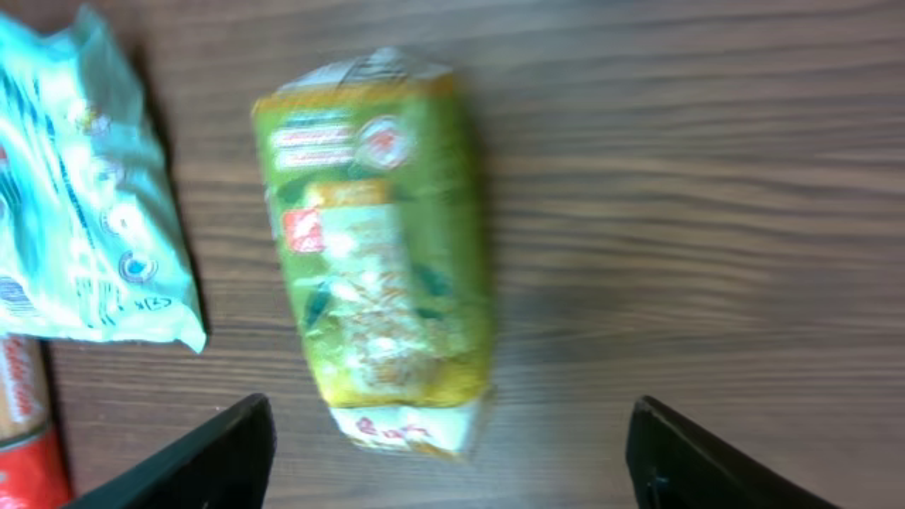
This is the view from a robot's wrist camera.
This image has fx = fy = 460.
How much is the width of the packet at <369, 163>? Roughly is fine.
roughly 7 cm

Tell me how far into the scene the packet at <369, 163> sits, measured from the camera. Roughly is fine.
Approximately 13 cm.

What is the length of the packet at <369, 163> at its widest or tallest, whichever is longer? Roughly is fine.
I'd put the packet at <369, 163> at 13 cm.

